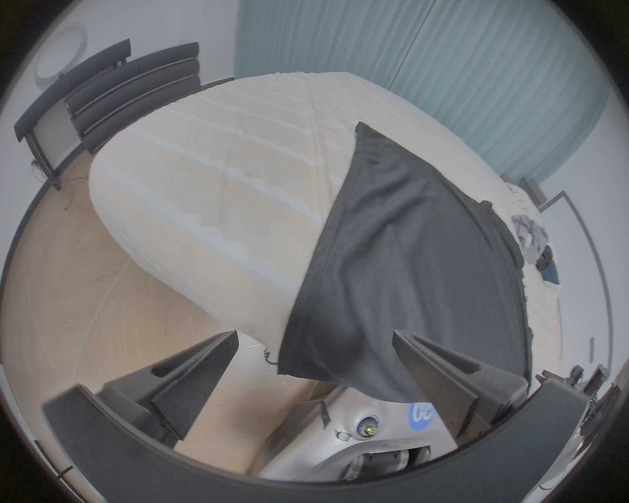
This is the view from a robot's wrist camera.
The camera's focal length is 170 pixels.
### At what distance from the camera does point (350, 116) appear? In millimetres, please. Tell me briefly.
Point (350, 116) has a depth from the camera of 323 mm.

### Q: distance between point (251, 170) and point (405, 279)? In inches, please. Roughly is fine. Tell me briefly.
Measured point to point, point (251, 170) and point (405, 279) are 8 in apart.

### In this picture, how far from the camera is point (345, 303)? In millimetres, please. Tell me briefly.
The camera is separated from point (345, 303) by 143 mm.

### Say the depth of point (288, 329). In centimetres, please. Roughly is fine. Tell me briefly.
In this image, the depth of point (288, 329) is roughly 13 cm.

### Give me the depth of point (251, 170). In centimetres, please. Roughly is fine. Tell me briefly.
The depth of point (251, 170) is 18 cm.

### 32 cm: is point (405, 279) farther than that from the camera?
no

